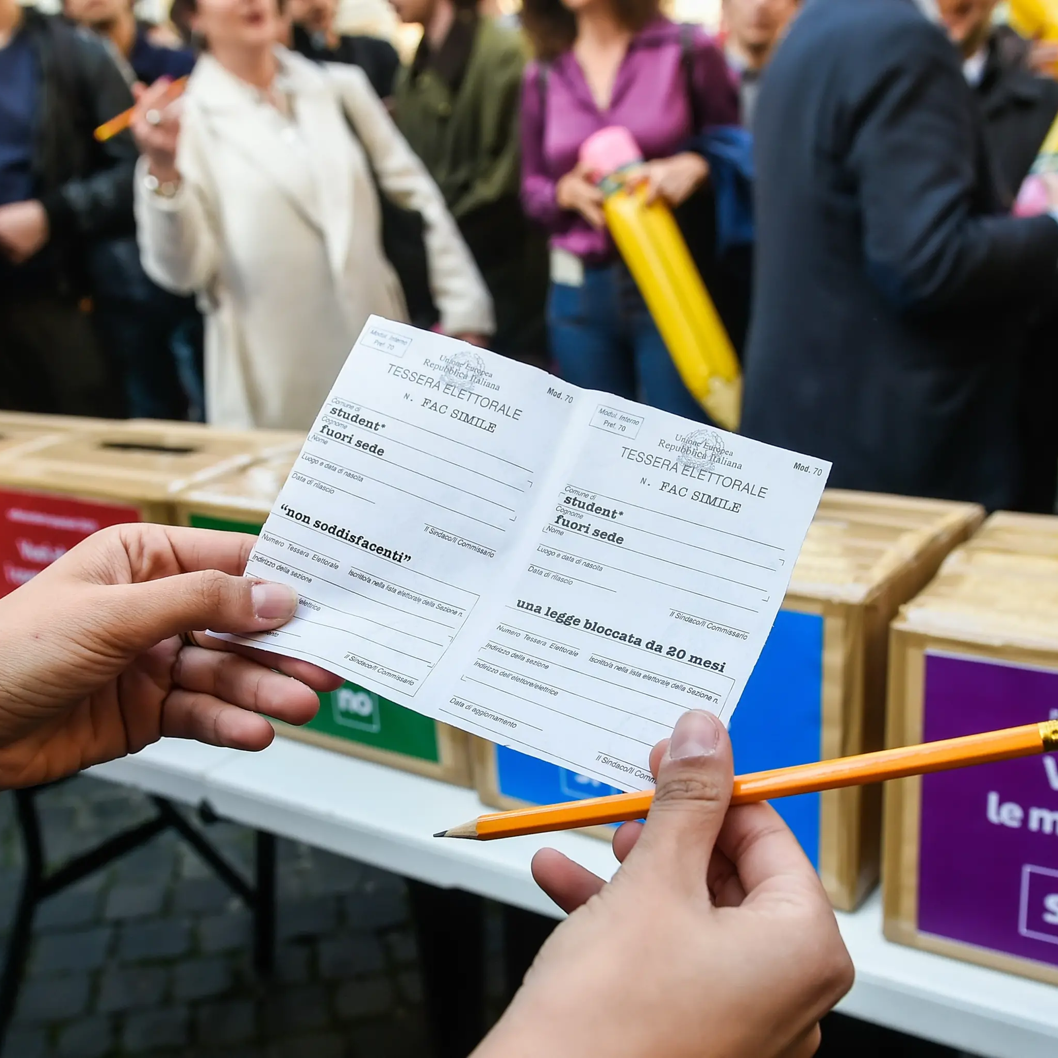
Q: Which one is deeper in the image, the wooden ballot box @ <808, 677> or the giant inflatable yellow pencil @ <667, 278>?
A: giant inflatable yellow pencil
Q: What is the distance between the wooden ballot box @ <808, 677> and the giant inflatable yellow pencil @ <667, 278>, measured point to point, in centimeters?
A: 123.2
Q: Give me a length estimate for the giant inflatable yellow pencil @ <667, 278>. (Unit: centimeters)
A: 56.8
